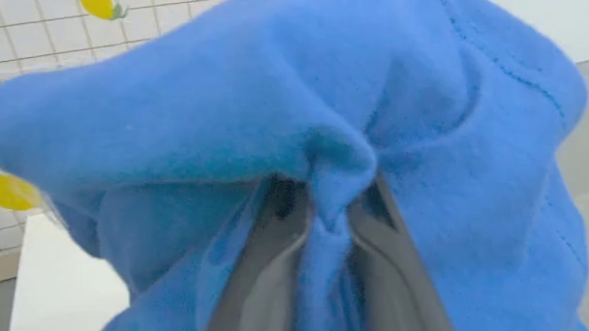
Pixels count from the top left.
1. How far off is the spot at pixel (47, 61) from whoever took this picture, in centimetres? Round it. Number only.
68
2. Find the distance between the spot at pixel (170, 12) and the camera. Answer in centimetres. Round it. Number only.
69
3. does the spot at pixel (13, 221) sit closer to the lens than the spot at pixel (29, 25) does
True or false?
false
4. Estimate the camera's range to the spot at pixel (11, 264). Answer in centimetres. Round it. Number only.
89
